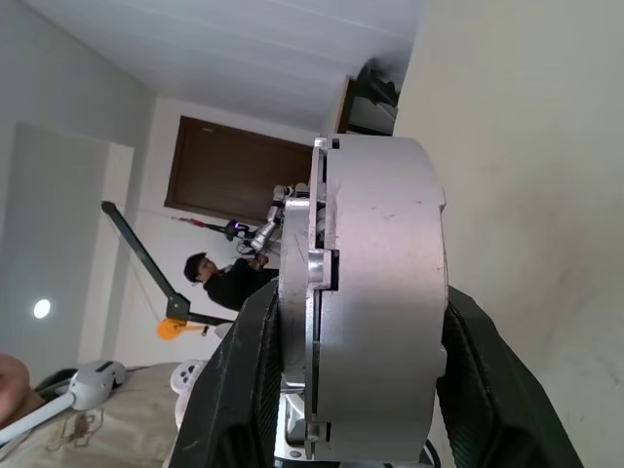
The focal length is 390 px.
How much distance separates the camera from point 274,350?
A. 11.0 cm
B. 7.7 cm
B
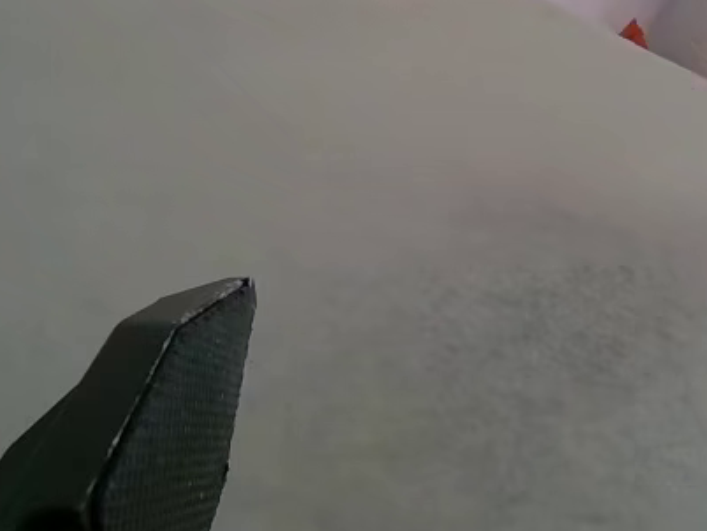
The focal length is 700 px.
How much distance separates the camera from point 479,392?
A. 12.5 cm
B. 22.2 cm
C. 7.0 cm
B
